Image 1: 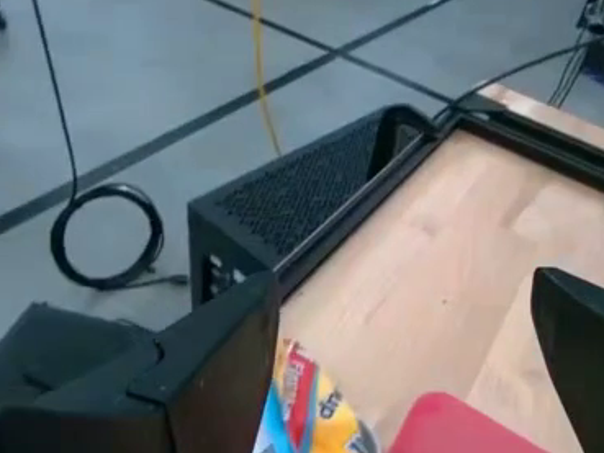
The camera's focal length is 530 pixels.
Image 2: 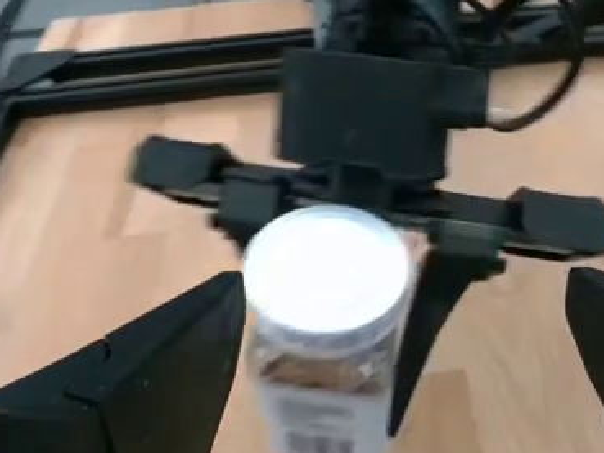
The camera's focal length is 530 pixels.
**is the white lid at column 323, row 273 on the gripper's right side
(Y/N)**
N.

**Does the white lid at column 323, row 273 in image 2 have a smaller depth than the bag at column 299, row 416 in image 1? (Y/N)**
Y.

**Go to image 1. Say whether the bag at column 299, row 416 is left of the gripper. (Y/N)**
Y.

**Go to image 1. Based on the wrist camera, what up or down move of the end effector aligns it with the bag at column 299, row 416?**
11.4cm down.

